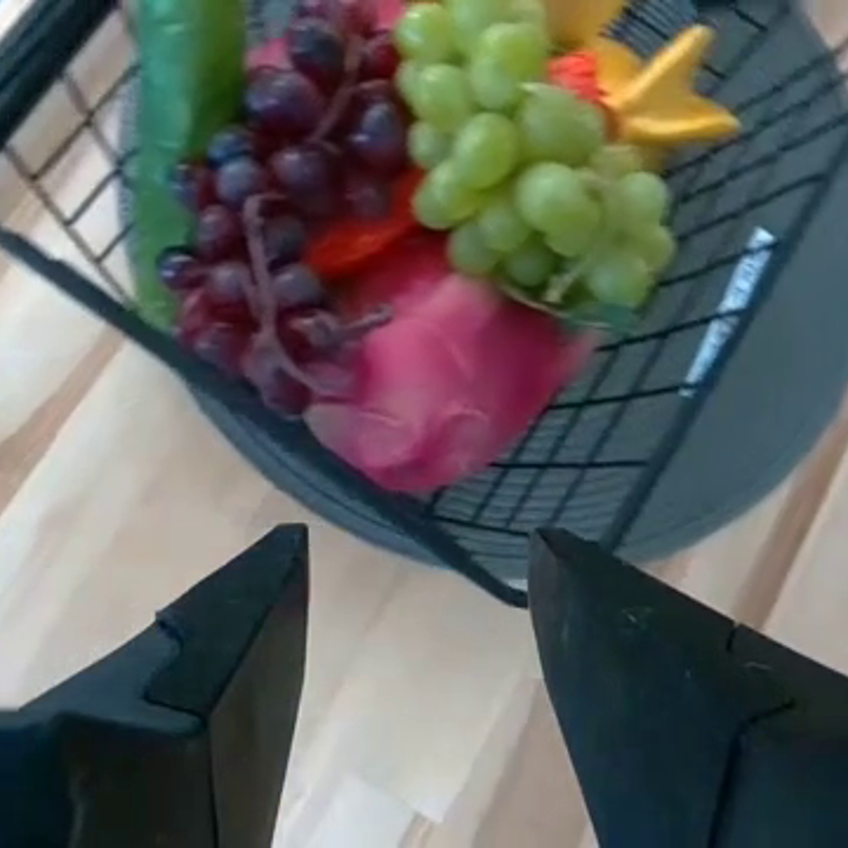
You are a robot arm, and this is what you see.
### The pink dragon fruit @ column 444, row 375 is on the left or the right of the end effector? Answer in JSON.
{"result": "right"}

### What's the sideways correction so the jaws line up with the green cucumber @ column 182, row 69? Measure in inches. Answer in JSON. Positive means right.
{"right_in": -2.6}

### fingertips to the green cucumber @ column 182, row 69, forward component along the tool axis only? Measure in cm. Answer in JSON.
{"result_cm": 16.3}

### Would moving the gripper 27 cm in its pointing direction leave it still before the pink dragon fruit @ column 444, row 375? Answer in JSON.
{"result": false}

